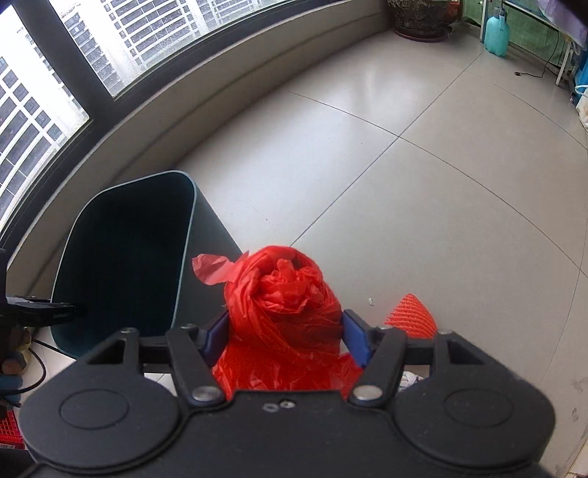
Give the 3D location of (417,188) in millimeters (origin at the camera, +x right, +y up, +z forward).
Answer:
(282, 143, 553)

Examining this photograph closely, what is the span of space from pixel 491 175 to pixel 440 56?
0.753 meters

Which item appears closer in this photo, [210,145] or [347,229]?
[347,229]

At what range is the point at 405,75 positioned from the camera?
2.561 ft

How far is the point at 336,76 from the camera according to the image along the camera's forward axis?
32.77 inches

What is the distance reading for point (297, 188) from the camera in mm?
598

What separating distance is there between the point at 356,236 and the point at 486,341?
0.329 metres

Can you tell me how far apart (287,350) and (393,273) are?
398mm

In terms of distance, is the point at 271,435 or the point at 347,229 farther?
the point at 347,229

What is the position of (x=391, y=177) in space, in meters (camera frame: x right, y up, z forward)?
(0.228, 0.171, 0.578)

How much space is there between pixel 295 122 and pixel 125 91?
1.703 ft

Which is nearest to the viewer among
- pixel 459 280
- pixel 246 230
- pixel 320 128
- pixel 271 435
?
pixel 271 435

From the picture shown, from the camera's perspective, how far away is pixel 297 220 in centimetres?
55.8

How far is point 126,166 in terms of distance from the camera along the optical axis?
667 mm

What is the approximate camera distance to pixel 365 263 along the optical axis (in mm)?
490

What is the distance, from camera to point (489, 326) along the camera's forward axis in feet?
1.275

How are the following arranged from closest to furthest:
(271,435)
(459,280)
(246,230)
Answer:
(271,435), (459,280), (246,230)

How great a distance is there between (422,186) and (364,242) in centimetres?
20.7

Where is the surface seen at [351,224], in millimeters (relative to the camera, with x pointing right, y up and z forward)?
(118, 56, 535)

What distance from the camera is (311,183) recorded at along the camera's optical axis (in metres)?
0.601

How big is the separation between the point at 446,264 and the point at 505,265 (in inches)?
5.83

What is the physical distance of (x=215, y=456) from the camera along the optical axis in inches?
1.49
